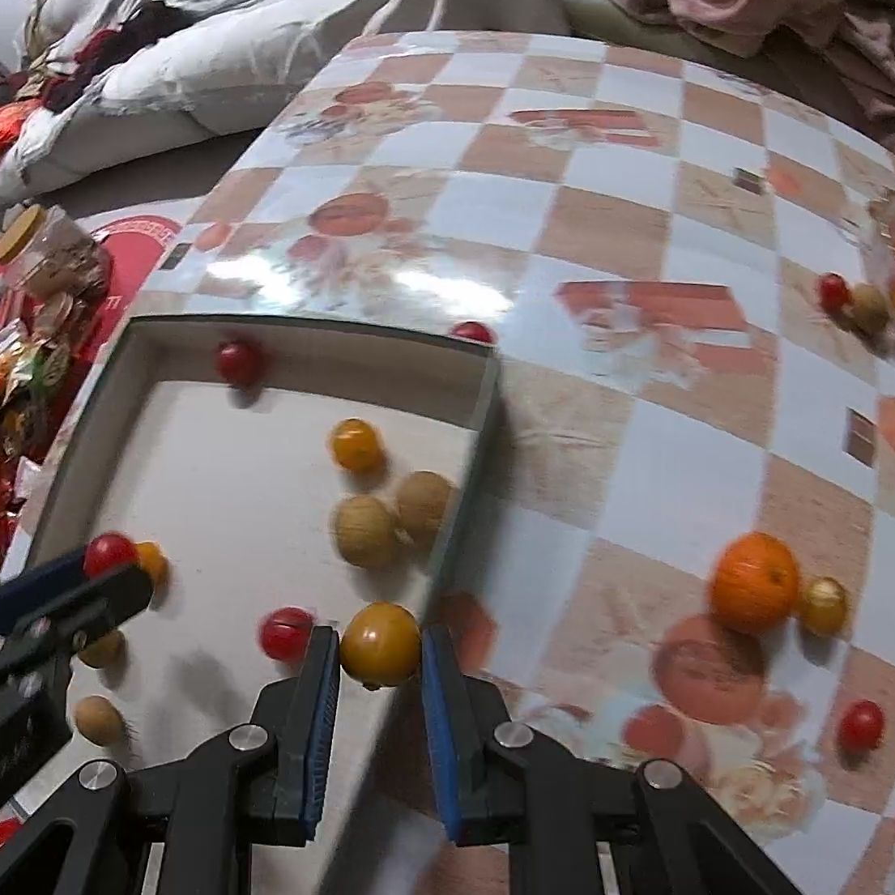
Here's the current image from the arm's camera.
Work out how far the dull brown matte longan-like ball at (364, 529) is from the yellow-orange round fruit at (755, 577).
The distance is about 140 millimetres.
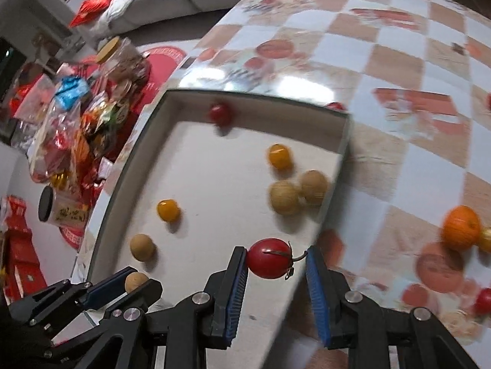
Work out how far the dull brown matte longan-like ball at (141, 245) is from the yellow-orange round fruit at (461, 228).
The distance is about 275 millimetres.
